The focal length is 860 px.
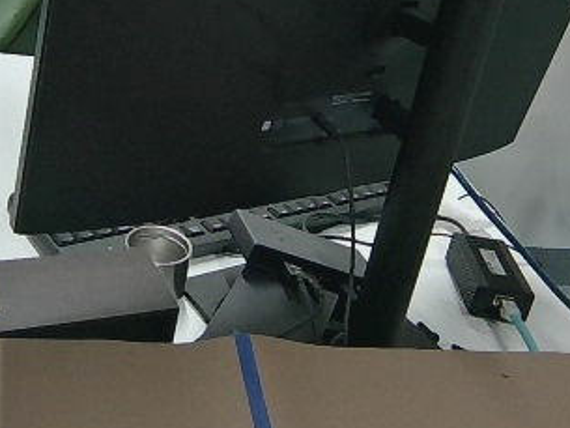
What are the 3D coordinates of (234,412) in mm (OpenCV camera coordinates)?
(-30, 113, 511)

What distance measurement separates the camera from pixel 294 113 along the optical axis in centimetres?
62.5

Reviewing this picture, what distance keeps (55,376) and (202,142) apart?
185mm

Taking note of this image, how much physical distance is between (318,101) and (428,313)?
28.1 cm

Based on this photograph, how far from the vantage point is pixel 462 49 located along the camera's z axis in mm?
572

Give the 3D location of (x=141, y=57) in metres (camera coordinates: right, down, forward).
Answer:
(-0.088, -0.096, 0.521)

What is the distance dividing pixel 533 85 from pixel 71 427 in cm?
55.1

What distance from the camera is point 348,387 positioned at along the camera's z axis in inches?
21.79

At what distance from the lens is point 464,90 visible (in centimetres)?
58.6

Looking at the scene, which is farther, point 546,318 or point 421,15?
point 546,318

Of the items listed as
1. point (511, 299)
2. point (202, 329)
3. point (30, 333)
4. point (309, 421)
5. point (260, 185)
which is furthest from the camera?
point (511, 299)

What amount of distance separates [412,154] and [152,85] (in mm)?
191

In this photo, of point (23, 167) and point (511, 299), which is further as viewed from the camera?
point (511, 299)

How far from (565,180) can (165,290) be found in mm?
1764

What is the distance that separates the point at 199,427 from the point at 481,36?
304mm

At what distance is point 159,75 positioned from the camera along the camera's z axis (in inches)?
21.18

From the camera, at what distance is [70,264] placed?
654 mm

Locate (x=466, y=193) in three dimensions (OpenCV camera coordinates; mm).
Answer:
(207, -25, 1010)

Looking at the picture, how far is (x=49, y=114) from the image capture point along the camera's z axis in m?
0.51

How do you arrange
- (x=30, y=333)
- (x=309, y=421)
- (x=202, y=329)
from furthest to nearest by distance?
(x=202, y=329) > (x=30, y=333) > (x=309, y=421)

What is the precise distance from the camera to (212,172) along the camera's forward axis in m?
0.61

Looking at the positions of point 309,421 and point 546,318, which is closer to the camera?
point 309,421

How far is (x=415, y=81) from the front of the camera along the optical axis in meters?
0.68
